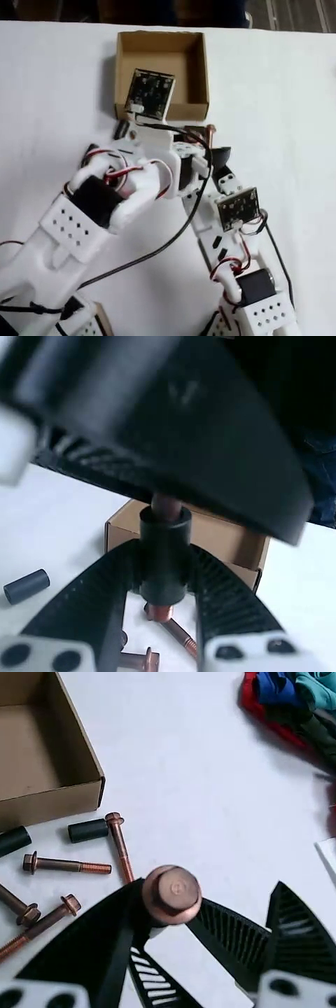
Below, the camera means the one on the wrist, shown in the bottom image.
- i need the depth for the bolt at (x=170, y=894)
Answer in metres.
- Close to 0.114m.
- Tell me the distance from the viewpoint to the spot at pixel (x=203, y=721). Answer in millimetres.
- 430mm or so.
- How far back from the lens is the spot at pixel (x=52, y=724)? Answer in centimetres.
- The depth is 36.8cm.
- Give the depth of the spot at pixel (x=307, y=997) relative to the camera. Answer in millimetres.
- 74mm.
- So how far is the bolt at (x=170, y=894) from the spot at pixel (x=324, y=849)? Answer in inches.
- About 12.6in.
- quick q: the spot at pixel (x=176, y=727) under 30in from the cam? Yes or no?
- yes
